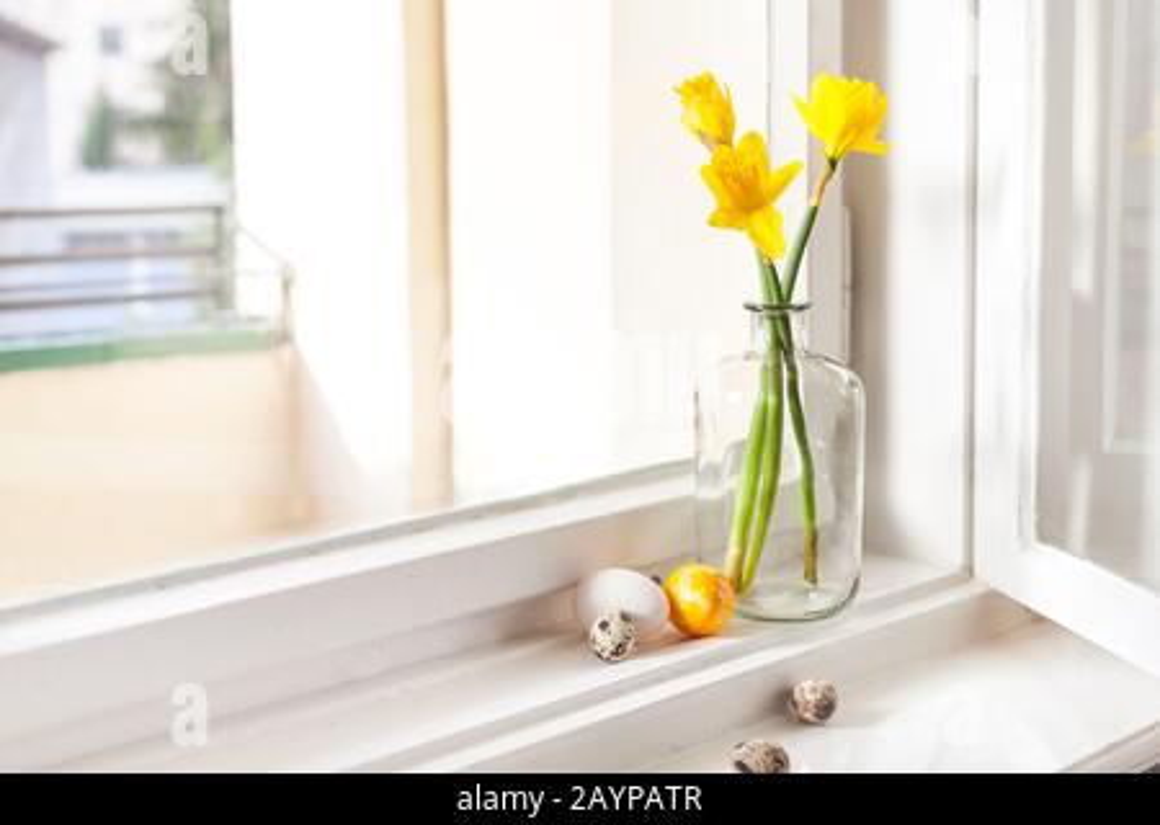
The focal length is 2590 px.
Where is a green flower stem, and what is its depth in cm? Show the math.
Location: (797, 385)
Edge pixels: (802, 576), (833, 158)
Size in pixels = √((833 − 802)² + (576 − 158)²) = 419 px
True size ≈ 24.8 cm
Distance = focal length × true size ÷ size in pixels = 2590 × 24.8 ÷ 419 = 153.3 cm
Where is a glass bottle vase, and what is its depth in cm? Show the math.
Location: (782, 473)
Edge pixels: (769, 305), (792, 620)
Size in pixels = √((792 − 769)² + (620 − 305)²) = 316 px
True size ≈ 18.9 cm
Distance = focal length × true size ÷ size in pixels = 2590 × 18.9 ÷ 316 = 154.9 cm
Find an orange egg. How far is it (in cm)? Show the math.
Location: (699, 599)
Edge pixels: (681, 565), (715, 635)
Size in pixels = √((715 − 681)² + (635 − 565)²) = 78 px
True size ≈ 4.4 cm
Distance = focal length × true size ÷ size in pixels = 2590 × 4.4 ÷ 78 = 146.1 cm
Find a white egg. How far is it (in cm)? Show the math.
Location: (622, 599)
Edge pixels: (576, 591), (666, 609)
Size in pixels = √((666 − 576)² + (609 − 591)²) = 92 px
True size ≈ 5.3 cm
Distance = focal length × true size ÷ size in pixels = 2590 × 5.3 ÷ 92 = 149.2 cm
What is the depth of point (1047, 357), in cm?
152.4
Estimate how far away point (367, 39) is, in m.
1.64
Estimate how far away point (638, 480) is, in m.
1.61
